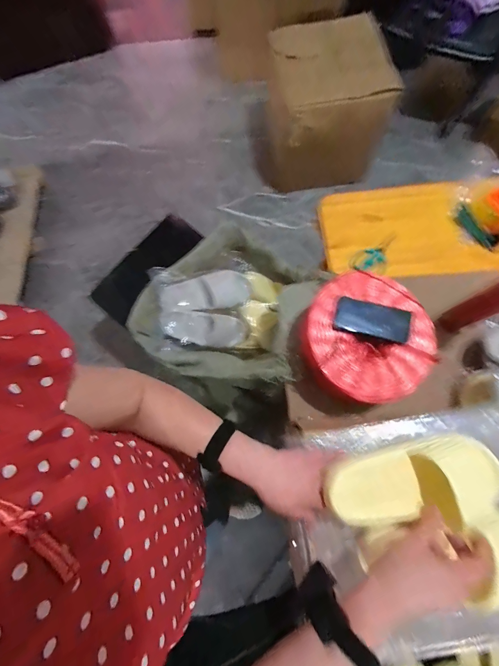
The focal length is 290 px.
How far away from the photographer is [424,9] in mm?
1403

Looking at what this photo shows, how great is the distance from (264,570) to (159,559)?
1006mm

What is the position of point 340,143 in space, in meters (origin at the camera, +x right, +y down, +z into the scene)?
(0.488, -1.018, 1.556)

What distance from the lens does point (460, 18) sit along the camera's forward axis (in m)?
1.388

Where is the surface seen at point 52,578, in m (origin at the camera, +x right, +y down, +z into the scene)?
(-0.126, 0.156, 0.184)

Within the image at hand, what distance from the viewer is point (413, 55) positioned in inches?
61.14

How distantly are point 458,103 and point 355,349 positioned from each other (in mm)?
1869

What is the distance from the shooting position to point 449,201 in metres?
0.880

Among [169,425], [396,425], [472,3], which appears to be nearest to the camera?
[169,425]

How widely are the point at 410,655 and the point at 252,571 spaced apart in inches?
32.35

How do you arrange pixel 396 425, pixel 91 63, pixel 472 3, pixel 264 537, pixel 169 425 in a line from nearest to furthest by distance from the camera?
pixel 169 425
pixel 396 425
pixel 264 537
pixel 472 3
pixel 91 63

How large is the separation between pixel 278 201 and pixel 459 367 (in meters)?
1.335

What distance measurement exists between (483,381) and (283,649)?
0.658 m

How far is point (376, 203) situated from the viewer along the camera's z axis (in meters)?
0.861

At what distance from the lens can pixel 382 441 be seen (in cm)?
45.2

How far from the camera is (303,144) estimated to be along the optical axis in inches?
61.30

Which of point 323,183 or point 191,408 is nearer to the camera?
point 191,408

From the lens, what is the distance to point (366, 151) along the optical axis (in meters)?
1.604

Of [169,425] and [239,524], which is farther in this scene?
[239,524]

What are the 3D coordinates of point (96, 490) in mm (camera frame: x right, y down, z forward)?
(-120, 123, 227)

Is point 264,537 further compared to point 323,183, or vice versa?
point 323,183

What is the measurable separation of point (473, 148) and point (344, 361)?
1.631 m

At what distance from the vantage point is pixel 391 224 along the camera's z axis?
2.793 ft
